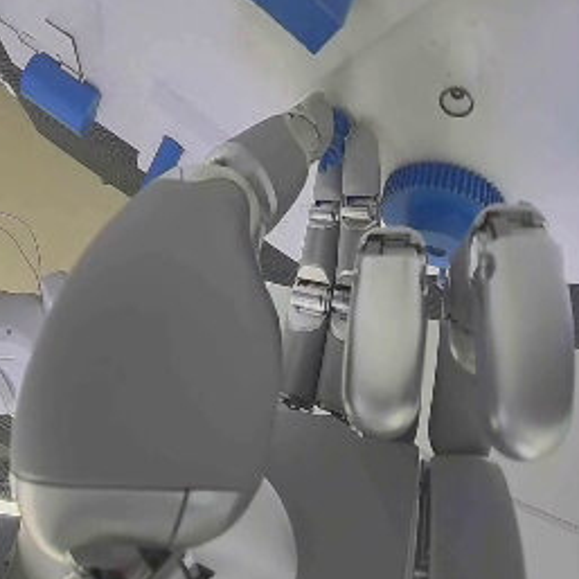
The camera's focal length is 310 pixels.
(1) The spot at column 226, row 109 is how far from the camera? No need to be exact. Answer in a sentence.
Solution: The z-distance from the camera to the spot at column 226, row 109 is 145 mm.
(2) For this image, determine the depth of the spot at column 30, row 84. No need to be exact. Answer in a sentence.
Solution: The camera is separated from the spot at column 30, row 84 by 154 mm.
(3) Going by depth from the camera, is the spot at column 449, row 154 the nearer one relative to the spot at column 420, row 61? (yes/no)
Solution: No
